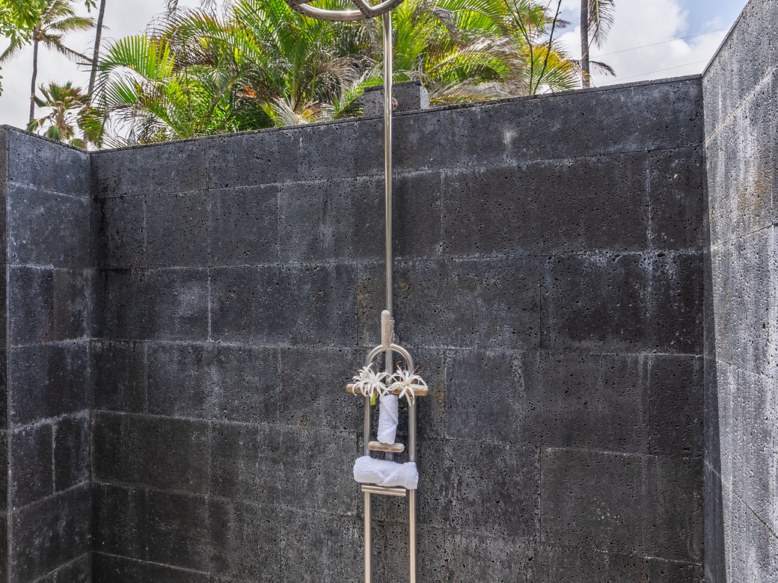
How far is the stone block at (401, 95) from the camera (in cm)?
225.6
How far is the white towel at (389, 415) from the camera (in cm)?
203.9
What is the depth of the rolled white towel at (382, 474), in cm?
202.0
